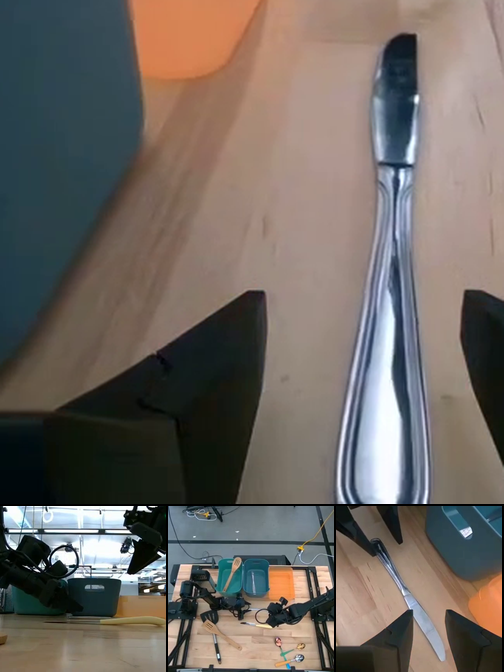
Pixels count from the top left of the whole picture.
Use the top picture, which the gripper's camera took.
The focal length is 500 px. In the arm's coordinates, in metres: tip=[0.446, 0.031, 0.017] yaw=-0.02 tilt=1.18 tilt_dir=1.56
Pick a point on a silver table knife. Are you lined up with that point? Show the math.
Silver table knife: at (391, 241)
Where the gripper would land if lowered straight down: (363, 365)
Offset right in the picture ≈ 0.010 m
Offset up in the picture ≈ 0.041 m
Picture right, in the arm's axes = (cos(yaw), sin(yaw)) = (cos(-0.02), sin(-0.02)) = (1.000, -0.020)
Picture up, in the arm's axes = (-sin(yaw), cos(yaw)) = (0.020, 1.000)
Move = offset right · picture right + offset up · picture up = 0.010 · (1.000, -0.020) + 0.041 · (0.020, 1.000) = (0.011, 0.041) m
New position = tip + move = (0.446, 0.031) + (0.011, 0.041) = (0.457, 0.072) m
Distance to move = √(0.011² + 0.041²) = 0.042 m
Lined up (within 0.02 m)? 0.042 ≥ 0.02, so no
